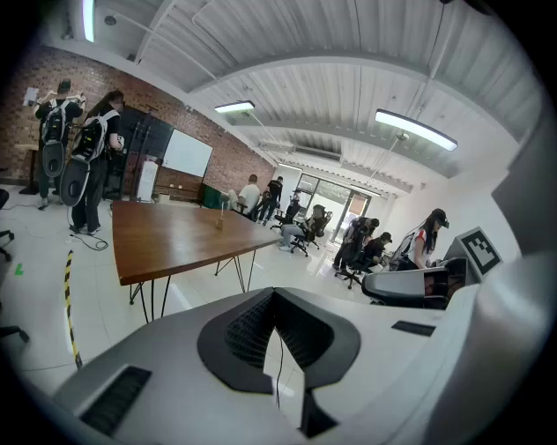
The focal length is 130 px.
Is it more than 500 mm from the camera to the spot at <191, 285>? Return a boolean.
true
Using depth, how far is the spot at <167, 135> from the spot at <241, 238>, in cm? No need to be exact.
261 cm
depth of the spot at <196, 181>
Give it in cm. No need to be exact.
312 cm
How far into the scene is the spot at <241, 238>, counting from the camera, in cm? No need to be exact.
69 cm
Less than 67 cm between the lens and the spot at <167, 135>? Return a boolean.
false
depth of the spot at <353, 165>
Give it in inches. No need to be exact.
145 in
